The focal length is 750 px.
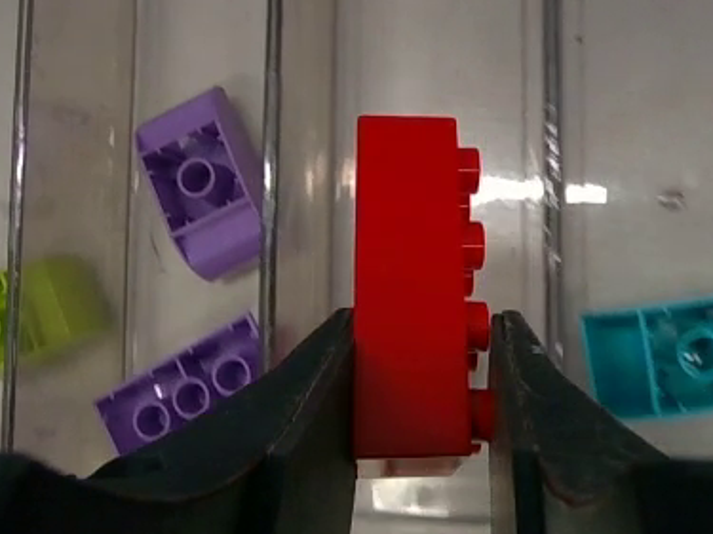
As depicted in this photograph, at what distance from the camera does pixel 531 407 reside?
0.094 metres

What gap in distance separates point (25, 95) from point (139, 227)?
0.063 meters

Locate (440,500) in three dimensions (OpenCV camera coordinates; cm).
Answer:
(2.9, 8.0, 25.4)

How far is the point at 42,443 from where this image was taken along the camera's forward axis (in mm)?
247

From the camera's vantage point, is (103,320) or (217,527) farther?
(103,320)

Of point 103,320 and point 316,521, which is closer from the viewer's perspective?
point 316,521

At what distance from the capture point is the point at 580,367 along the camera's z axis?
0.777 feet

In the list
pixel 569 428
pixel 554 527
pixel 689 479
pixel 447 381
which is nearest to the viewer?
pixel 689 479

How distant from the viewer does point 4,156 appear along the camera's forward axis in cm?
30.3

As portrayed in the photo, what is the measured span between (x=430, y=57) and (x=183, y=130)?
0.088 meters

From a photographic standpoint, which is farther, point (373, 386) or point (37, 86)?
point (37, 86)

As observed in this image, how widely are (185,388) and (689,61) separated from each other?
0.201 meters

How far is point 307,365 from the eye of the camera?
0.371 ft

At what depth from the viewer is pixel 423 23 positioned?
10.28 inches

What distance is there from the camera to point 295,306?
0.259 metres

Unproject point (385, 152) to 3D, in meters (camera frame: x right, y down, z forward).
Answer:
(0.006, -0.022, 0.141)

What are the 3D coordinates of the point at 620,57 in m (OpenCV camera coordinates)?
(0.090, -0.072, 0.243)

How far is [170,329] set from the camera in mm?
281

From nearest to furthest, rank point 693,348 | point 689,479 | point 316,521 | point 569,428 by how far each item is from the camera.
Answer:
point 689,479 < point 569,428 < point 316,521 < point 693,348

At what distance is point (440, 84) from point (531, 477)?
20.3 centimetres

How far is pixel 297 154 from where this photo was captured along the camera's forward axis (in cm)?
24.1

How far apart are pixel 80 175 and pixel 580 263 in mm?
173

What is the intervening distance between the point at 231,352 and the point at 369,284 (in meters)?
0.127
